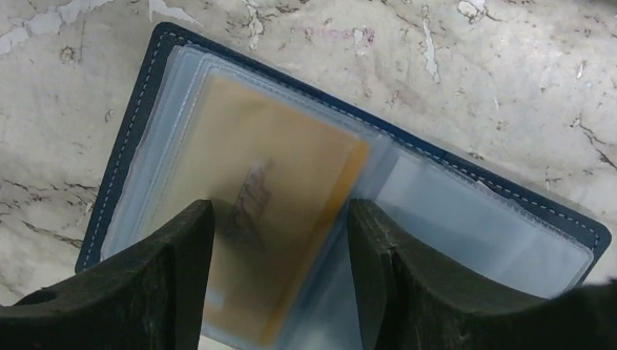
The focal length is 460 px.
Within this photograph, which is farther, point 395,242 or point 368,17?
point 368,17

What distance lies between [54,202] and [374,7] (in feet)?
0.454

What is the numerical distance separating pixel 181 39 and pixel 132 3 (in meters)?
0.020

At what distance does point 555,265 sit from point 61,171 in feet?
0.583

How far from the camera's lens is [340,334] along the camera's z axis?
16.7 cm

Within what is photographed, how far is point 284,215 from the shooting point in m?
0.157

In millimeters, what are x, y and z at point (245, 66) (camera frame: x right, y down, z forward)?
(-21, -36, 149)

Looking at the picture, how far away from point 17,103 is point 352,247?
0.132 metres

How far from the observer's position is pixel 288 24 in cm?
14.4

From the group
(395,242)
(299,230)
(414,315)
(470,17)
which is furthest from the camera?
(299,230)

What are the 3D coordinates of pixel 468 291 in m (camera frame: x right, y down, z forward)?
(0.026, 0.019, 0.076)

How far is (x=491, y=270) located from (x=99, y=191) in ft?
0.467

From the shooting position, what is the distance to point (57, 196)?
0.173 metres

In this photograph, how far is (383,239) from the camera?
10.7 cm

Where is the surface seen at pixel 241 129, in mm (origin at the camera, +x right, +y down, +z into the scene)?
(-22, -15, 152)

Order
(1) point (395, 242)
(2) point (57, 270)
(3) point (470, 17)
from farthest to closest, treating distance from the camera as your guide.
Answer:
(2) point (57, 270) > (3) point (470, 17) > (1) point (395, 242)

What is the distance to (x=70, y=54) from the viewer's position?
157 mm

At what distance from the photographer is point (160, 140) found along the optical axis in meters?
0.158

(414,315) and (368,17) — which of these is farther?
(368,17)

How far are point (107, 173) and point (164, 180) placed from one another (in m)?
0.024

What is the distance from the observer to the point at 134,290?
79mm

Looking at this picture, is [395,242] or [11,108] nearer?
[395,242]

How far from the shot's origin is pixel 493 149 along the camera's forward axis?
146 millimetres
